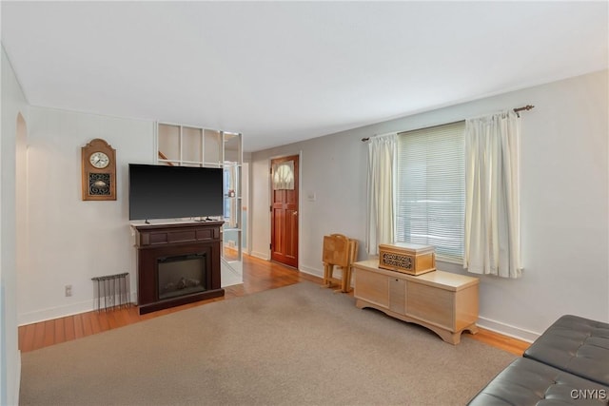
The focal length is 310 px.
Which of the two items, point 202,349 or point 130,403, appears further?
point 202,349

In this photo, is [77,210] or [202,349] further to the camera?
[77,210]

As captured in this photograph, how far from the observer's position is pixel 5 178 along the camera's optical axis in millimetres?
1706

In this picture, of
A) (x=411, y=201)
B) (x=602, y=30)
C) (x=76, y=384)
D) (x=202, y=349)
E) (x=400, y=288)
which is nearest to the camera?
(x=602, y=30)

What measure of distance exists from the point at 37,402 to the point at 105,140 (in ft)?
8.86

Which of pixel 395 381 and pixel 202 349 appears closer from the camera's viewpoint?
pixel 395 381

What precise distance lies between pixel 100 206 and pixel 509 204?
4391 mm

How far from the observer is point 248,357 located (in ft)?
8.49

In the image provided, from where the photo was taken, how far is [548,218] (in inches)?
108

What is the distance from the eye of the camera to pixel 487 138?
9.86ft

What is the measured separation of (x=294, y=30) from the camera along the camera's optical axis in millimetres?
1811

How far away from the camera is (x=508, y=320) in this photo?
297 cm

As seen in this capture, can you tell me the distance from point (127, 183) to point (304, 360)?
297 centimetres

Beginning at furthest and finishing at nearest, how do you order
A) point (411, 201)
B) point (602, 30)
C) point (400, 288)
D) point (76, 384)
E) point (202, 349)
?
point (411, 201), point (400, 288), point (202, 349), point (76, 384), point (602, 30)

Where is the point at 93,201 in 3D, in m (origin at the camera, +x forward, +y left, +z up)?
(3.63, 2.47, 0.02)

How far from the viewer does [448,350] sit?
270cm

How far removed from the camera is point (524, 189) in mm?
2861

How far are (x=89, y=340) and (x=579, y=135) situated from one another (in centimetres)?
465

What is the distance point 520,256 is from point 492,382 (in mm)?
1795

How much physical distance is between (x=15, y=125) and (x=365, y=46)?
243cm

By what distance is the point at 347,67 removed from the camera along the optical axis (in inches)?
91.6

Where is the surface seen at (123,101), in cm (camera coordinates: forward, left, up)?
(314, 183, 103)

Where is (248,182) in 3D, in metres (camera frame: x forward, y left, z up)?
(6.85, 1.23, 0.46)
